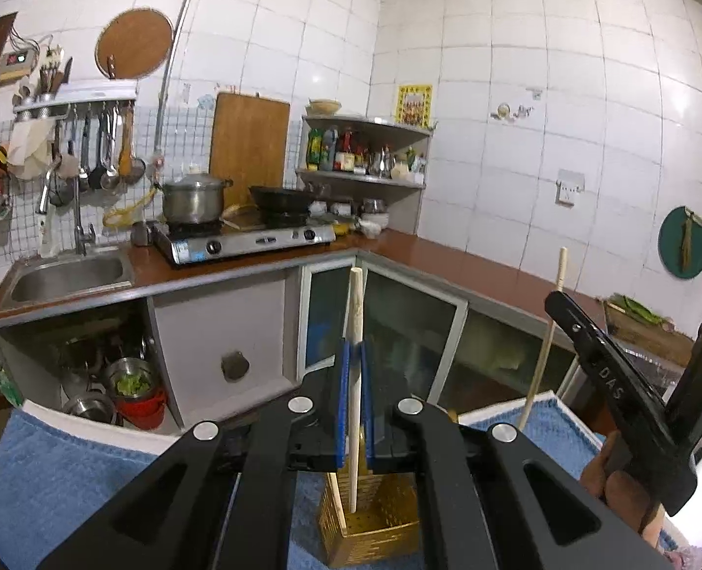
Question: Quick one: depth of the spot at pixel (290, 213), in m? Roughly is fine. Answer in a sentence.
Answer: By my estimate, the spot at pixel (290, 213) is 1.26 m from the camera.

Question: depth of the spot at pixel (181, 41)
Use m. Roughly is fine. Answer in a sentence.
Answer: The distance between the lens and the spot at pixel (181, 41) is 0.86 m.

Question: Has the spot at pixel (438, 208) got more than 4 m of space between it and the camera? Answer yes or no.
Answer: No.

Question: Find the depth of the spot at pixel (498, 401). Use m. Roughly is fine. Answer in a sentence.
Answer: The spot at pixel (498, 401) sits 1.07 m from the camera.

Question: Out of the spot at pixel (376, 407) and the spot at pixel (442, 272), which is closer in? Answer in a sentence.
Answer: In the depth comparison of the spot at pixel (376, 407) and the spot at pixel (442, 272), the closer one is the spot at pixel (376, 407).

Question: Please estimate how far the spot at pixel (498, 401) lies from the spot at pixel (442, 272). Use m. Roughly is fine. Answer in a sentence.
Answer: The Euclidean distance from the spot at pixel (498, 401) to the spot at pixel (442, 272) measures 0.59 m.

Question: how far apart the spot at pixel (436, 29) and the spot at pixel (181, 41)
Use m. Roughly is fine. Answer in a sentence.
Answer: The segment joining the spot at pixel (436, 29) and the spot at pixel (181, 41) has a length of 1.47 m.

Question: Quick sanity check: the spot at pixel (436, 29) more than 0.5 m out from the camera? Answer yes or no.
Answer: Yes.

